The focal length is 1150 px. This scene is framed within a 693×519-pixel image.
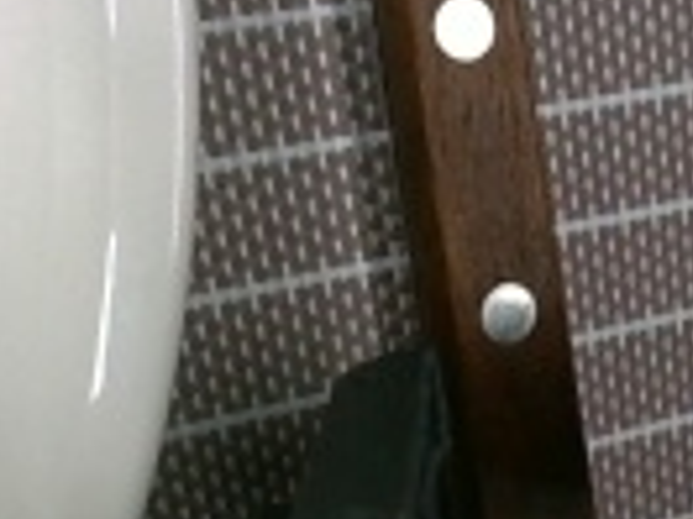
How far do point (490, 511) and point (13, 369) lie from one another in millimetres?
41

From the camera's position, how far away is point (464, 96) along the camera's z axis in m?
0.110

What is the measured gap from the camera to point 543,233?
0.102 m

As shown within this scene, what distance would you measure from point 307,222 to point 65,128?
4.1 cm

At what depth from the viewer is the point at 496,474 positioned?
97 mm

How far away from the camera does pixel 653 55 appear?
0.123 meters

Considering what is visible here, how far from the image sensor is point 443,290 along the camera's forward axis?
0.360 feet

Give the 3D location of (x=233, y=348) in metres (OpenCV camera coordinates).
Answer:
(-0.011, 0.009, 0.116)

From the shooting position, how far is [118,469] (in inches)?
3.15

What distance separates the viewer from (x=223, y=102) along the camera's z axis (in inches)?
4.44

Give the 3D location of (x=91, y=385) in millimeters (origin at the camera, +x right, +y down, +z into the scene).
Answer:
(-17, 9, 80)

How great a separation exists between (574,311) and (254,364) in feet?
0.117

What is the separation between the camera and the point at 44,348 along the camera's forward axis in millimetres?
79

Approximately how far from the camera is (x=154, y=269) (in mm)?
79

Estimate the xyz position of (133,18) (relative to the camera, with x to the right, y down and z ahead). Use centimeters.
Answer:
(-1.3, -1.5, 7.8)
